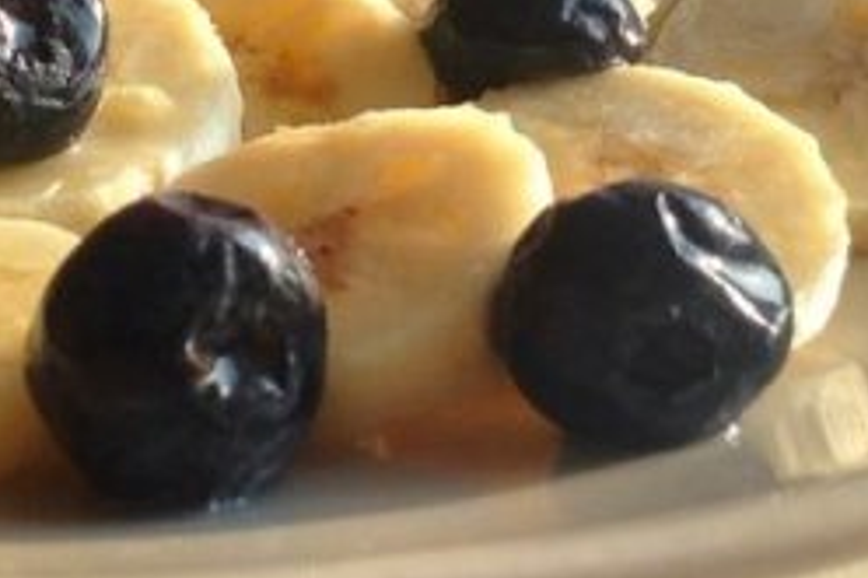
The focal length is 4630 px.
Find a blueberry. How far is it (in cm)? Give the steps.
Pixel: (180, 352)
Endpoints: (152, 506), (208, 197)
Span in the image = √((208 - 152)² + (506 - 197)²) = 314 px
Physical span ≈ 1.7 cm
Depth = focal length · physical span / span in the image = 4630 · 1.7 / 314 = 25.1 cm
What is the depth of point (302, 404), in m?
0.251
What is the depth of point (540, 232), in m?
0.257
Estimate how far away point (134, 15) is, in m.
0.294
